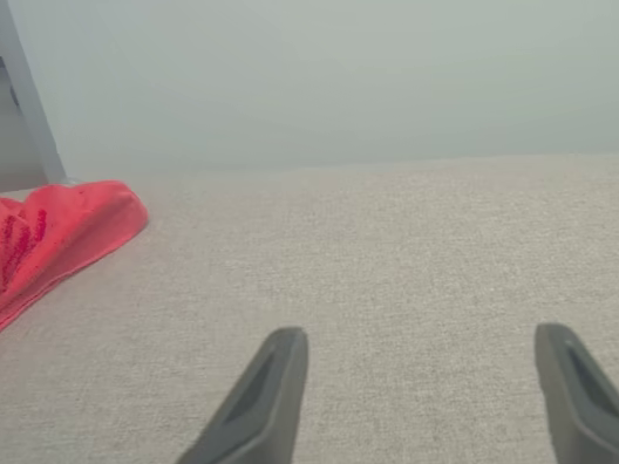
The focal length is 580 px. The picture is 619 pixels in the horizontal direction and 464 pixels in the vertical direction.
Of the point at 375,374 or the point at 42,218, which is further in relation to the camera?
the point at 42,218

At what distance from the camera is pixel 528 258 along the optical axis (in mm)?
307

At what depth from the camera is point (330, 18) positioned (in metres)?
0.701

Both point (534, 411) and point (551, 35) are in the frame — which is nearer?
point (534, 411)

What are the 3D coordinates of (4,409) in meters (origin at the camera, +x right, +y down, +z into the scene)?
(-0.125, 0.074, 0.265)

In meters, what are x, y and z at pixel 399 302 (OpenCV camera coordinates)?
(0.044, 0.036, 0.287)

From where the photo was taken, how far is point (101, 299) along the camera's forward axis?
32.6cm

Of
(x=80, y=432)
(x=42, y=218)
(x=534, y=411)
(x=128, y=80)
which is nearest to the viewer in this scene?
(x=534, y=411)

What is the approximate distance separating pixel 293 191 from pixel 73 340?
0.183 meters

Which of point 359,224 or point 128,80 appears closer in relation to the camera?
point 359,224

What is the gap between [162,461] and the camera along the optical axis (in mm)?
227

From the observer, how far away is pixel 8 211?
0.341 meters

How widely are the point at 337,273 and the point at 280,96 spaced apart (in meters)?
0.482

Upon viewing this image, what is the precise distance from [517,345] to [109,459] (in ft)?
0.558

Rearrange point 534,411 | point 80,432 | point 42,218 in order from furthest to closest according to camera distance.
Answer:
point 42,218 > point 80,432 > point 534,411

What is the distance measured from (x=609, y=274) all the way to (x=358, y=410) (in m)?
0.154

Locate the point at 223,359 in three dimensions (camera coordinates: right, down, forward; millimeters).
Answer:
(-38, 57, 270)

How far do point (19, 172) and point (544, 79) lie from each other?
1421 mm

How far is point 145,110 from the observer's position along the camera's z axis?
79.2cm

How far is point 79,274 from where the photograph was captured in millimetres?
351

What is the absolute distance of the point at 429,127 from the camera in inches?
29.86

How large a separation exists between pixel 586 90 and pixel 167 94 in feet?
1.736

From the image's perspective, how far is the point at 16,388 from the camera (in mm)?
275
